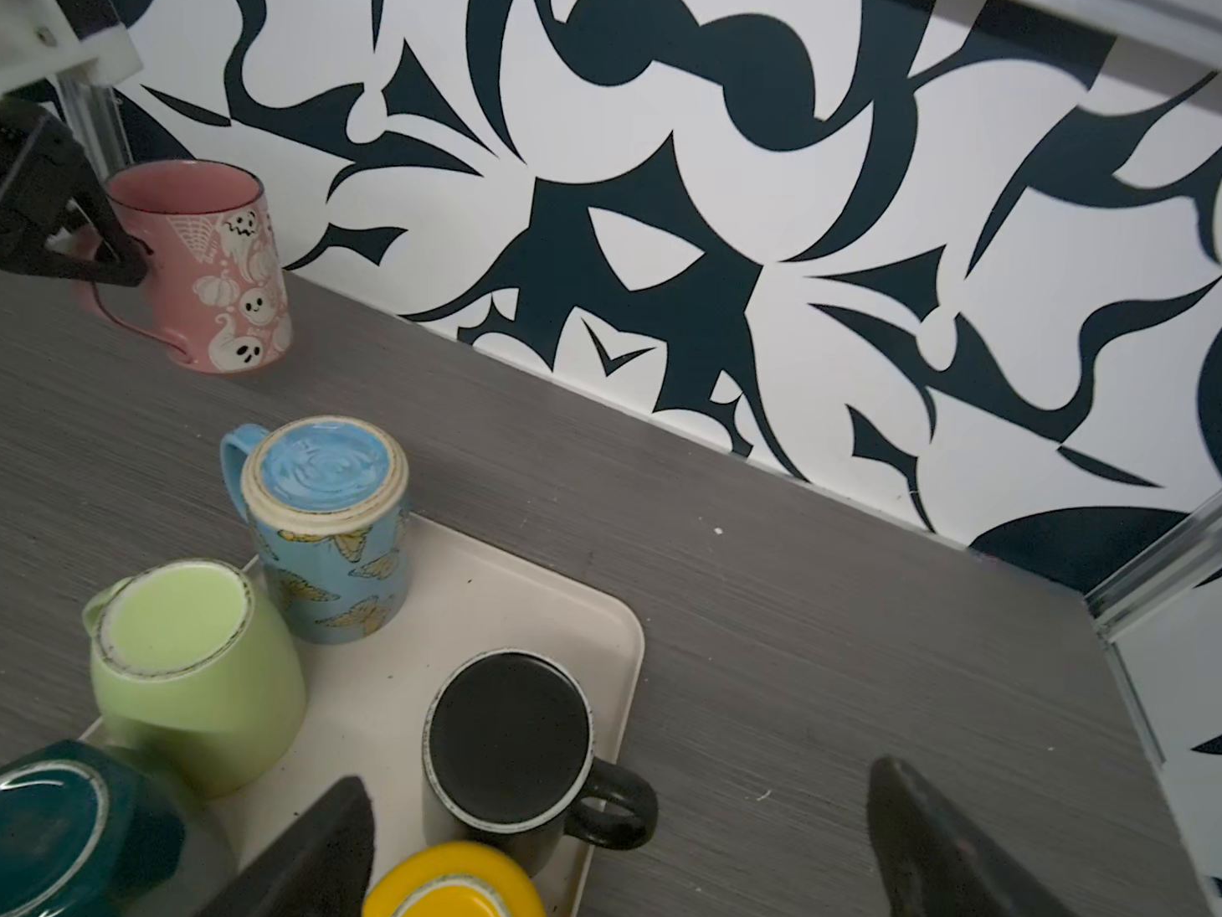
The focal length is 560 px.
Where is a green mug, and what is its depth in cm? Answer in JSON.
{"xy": [195, 656], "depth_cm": 24.6}
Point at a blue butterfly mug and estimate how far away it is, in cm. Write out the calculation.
Position in the image: (318, 479)
Edges: (309, 418), (334, 642)
Size in pixels = sqrt((334 - 309)^2 + (642 - 418)^2) = 225 px
Real size: about 13.4 cm
Depth = focal length * real size / size in pixels = 560 * 13.4 / 225 = 33.4 cm
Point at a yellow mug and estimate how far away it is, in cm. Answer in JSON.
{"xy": [457, 904], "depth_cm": 21.3}
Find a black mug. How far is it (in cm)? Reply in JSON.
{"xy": [513, 768], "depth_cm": 25.5}
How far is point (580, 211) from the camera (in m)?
0.546
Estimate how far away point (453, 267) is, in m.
0.614
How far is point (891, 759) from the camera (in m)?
0.090
